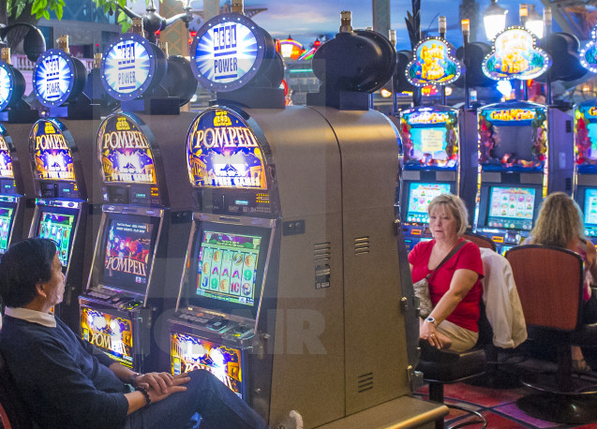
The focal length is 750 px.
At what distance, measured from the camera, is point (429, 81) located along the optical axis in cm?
819

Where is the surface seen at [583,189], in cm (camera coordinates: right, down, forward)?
(235, -22, 657)

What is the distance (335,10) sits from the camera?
2939 centimetres

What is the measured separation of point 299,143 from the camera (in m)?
3.67

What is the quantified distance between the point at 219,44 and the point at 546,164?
390 centimetres

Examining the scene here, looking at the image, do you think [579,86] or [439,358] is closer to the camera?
[439,358]

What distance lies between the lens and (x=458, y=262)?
179 inches

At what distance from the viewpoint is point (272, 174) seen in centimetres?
354

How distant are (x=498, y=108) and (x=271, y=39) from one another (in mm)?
3939

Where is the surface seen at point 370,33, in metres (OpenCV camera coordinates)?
(0.40, -1.00, 4.16)

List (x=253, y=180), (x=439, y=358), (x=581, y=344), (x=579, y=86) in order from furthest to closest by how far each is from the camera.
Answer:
1. (x=579, y=86)
2. (x=581, y=344)
3. (x=439, y=358)
4. (x=253, y=180)

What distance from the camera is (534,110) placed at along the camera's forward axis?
6.90m

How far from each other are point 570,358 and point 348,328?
94.2 inches

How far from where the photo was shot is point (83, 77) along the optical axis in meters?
5.46

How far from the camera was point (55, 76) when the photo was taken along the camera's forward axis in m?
5.51

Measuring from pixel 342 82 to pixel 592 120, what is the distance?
318cm

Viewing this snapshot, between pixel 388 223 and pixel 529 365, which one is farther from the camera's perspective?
pixel 529 365

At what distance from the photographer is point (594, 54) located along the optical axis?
6729 millimetres

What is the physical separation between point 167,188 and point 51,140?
1.30m

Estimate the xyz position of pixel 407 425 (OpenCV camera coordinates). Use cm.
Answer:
(53, 104, 388)

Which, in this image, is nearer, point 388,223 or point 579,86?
point 388,223

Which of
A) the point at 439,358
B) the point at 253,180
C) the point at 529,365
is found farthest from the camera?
the point at 529,365

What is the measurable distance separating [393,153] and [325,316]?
992 mm
